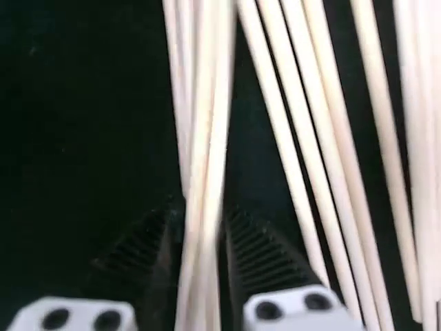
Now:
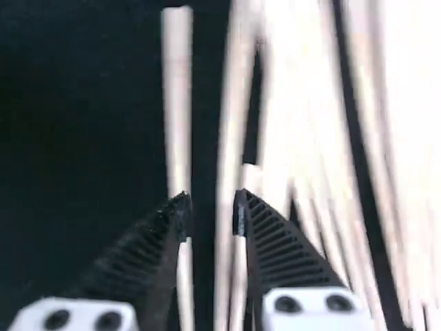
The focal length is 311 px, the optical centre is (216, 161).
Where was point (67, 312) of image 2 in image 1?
on the gripper
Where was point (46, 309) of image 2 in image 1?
on the gripper
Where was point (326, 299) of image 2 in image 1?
on the gripper
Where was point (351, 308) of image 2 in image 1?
on the gripper
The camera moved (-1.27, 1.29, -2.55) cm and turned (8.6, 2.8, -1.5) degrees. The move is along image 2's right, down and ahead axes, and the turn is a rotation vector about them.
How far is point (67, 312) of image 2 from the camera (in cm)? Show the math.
In image 1: it moves with the camera, so can't triangulate
Depth by eye ≈ 7.2 cm
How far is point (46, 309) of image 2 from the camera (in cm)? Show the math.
In image 1: it moves with the camera, so can't triangulate
Depth by eye ≈ 7.3 cm
